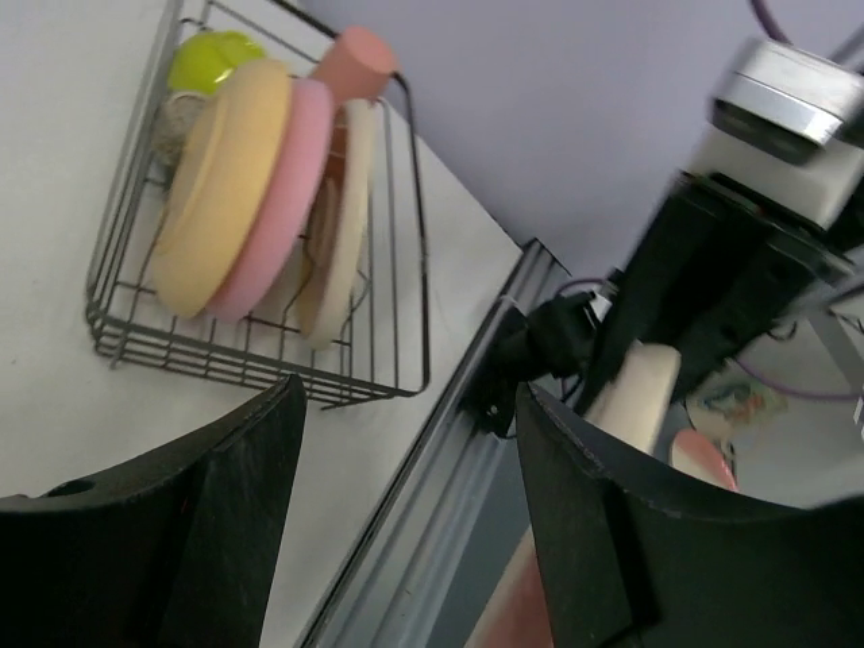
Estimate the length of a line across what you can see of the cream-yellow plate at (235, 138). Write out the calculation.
Actual size ≈ 17.8 cm
Edges: (177, 313), (261, 59)
Apparent size = √((261 − 177)² + (313 − 59)²) = 268 px
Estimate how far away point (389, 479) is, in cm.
50.6
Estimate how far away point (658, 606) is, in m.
0.061
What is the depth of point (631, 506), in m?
0.066
